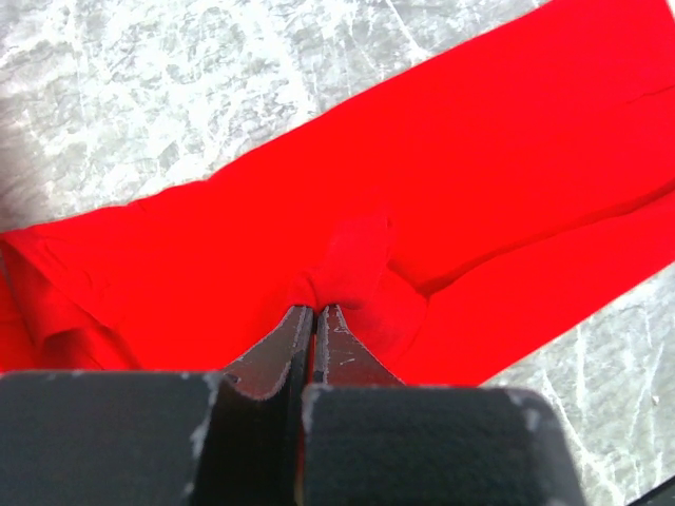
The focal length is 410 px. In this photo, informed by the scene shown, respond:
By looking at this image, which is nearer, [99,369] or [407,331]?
[99,369]

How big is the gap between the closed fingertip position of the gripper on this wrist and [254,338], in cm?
17.7

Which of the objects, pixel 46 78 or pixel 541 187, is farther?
pixel 541 187

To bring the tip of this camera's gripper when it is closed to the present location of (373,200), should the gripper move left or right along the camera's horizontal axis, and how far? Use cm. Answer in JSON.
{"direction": "right", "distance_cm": 3.6}

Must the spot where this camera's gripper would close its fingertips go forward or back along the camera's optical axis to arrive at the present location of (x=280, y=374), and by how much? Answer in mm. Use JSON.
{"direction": "back", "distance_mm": 71}

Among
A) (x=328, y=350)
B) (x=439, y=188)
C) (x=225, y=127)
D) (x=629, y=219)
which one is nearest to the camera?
(x=328, y=350)

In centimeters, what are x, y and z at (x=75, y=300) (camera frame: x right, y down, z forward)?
(-17.7, 3.1, 27.7)

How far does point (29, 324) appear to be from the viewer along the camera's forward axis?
27.2cm

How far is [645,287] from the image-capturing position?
391 mm

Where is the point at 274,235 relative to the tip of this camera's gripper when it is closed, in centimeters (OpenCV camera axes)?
(-4.1, -3.3, 16.8)

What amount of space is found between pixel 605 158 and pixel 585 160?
0.87 inches

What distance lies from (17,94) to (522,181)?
407 mm

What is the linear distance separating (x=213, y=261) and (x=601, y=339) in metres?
0.353

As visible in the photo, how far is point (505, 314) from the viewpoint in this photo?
35.2cm

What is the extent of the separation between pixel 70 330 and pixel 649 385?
496 millimetres

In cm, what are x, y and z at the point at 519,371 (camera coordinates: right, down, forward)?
(16.2, 10.2, 36.2)

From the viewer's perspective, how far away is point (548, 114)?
1.210 ft

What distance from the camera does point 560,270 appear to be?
359 mm

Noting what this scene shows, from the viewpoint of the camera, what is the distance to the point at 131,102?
31.2 cm

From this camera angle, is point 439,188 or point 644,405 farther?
point 644,405

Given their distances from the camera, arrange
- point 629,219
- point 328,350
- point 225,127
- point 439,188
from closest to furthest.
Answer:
point 328,350, point 225,127, point 439,188, point 629,219

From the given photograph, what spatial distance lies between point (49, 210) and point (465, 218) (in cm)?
32.5

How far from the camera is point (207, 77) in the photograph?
0.324 m

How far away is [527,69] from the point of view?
366mm

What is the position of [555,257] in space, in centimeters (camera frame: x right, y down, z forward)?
(19.2, 0.2, 35.9)

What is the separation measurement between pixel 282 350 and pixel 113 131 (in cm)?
29.0

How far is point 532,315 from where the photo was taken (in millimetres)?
355
